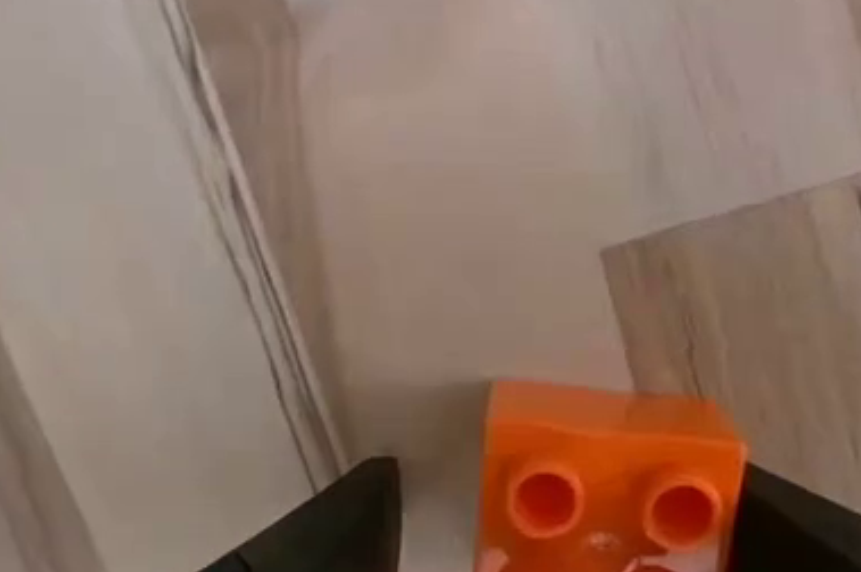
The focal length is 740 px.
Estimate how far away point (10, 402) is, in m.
0.097
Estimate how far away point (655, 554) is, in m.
0.083
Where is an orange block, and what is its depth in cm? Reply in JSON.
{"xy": [612, 464], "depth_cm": 8.1}
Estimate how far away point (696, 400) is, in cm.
9.3
